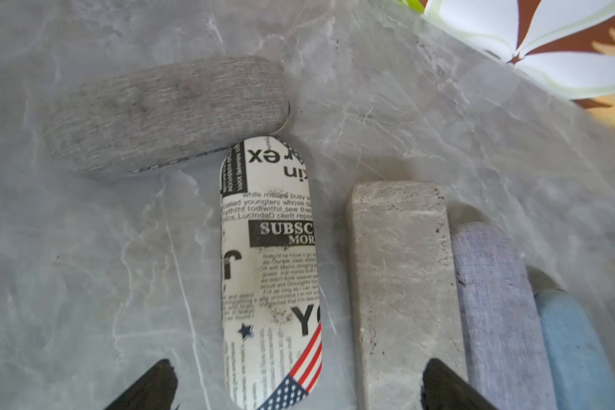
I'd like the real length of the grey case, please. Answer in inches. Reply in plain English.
Approximately 6.2 inches.

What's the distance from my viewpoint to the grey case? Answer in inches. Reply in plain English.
Depth: 6.5 inches.

